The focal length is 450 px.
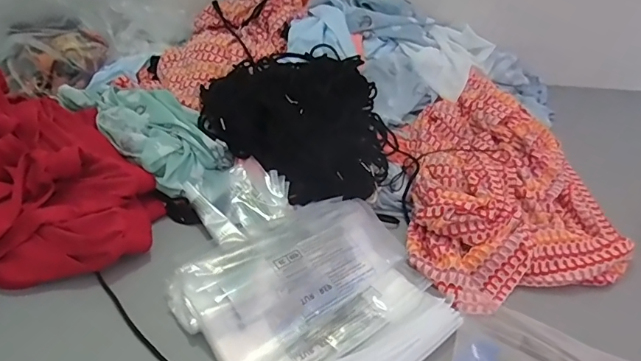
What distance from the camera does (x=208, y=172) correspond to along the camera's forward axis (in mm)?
740

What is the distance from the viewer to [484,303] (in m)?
0.615

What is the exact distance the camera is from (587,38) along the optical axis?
1264mm

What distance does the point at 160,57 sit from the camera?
0.918 metres

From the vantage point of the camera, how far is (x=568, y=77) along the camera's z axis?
1477 millimetres

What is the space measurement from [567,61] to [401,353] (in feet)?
4.066

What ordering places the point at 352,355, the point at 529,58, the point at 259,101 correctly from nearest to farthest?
the point at 352,355
the point at 259,101
the point at 529,58

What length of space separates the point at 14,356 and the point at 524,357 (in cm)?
60.8

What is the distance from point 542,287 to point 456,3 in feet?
3.538

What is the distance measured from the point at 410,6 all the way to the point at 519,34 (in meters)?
0.625

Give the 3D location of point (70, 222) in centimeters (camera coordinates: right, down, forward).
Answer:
(-32.5, 5.4, 58.1)

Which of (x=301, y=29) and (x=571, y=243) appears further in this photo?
(x=301, y=29)

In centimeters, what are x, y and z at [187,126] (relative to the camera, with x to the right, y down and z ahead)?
(-22.1, -9.0, 74.2)

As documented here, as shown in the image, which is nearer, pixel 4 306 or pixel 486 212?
pixel 4 306

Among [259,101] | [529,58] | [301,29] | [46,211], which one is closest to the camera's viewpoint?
[46,211]

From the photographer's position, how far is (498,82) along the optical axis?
3.465 feet

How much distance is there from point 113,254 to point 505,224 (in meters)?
0.563

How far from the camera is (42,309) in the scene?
55.3 cm

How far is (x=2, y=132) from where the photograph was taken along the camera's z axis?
620 millimetres

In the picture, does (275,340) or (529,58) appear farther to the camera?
(529,58)

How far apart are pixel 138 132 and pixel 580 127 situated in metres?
1.337

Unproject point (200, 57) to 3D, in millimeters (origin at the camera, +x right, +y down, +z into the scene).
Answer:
(-231, -237, 864)

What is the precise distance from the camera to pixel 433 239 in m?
0.672
